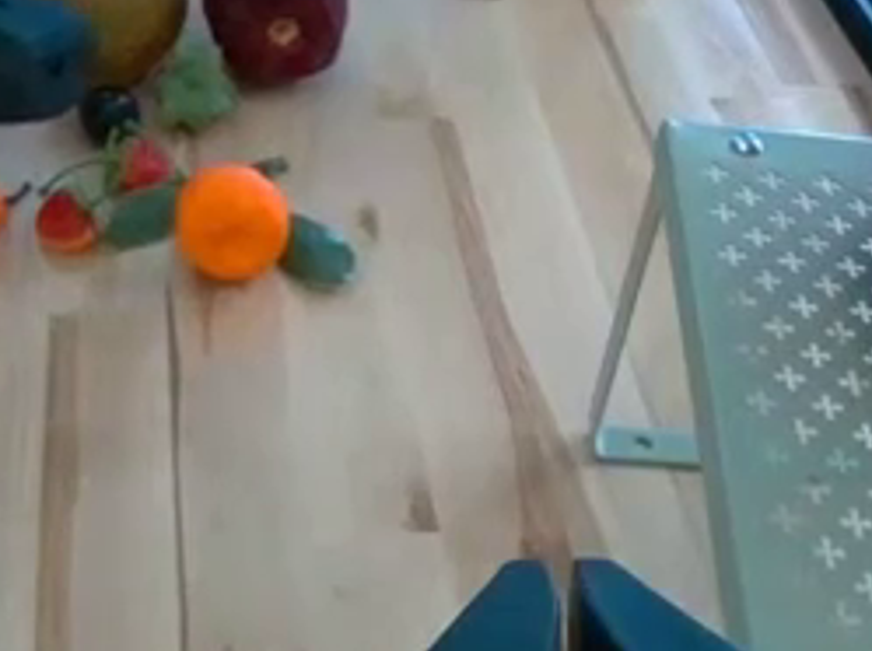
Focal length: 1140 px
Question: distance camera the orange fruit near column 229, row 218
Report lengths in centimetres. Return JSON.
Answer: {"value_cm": 42.6}

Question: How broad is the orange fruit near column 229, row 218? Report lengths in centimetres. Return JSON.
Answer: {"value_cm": 4.2}

